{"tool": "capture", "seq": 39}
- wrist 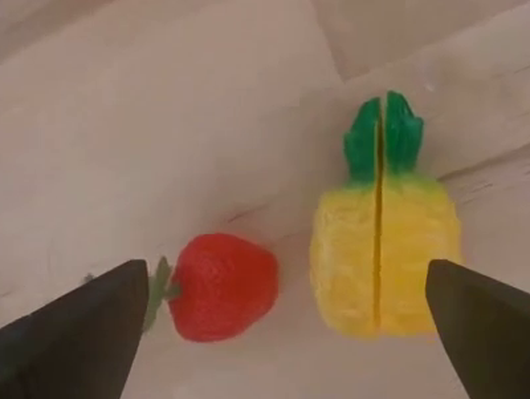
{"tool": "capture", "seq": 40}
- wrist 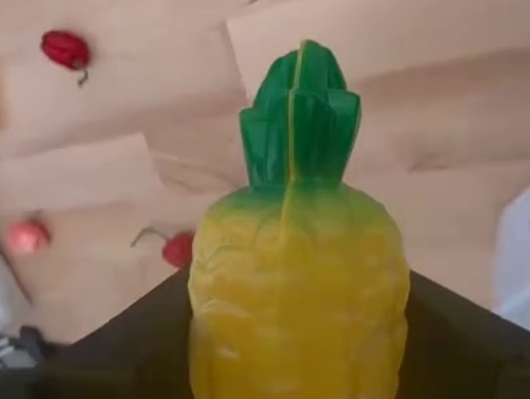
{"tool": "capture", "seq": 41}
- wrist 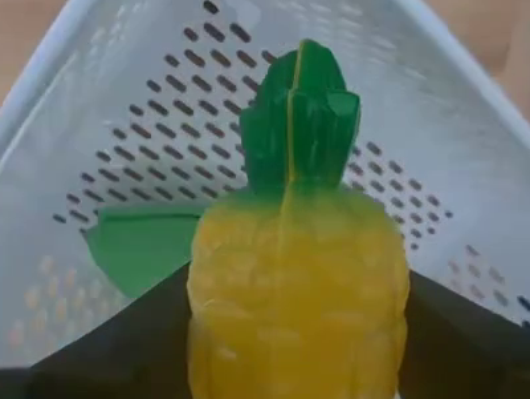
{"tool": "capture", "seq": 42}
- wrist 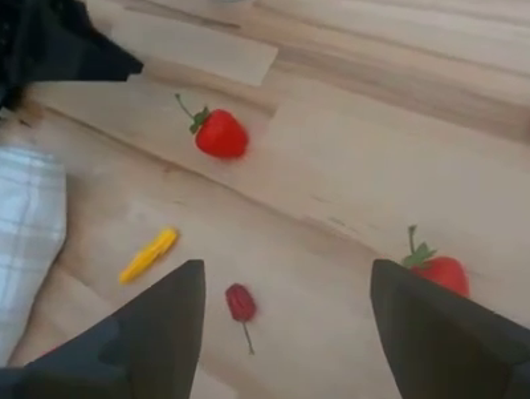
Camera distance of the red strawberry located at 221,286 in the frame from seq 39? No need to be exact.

6 inches

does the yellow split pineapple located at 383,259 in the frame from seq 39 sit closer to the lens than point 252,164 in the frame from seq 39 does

Yes

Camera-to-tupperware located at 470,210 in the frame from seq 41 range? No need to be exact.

7 inches

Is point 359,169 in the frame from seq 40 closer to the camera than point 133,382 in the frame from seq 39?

No

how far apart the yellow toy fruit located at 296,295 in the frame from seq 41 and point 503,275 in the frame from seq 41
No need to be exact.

5 inches

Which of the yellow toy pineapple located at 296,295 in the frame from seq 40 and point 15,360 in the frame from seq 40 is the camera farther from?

Point 15,360 in the frame from seq 40

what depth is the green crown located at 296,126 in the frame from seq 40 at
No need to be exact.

3 inches

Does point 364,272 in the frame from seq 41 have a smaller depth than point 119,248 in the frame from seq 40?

Yes

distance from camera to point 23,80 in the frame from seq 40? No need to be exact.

11 inches

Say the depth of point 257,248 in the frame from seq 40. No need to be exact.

3 inches

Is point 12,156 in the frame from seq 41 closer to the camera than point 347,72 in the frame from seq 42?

Yes

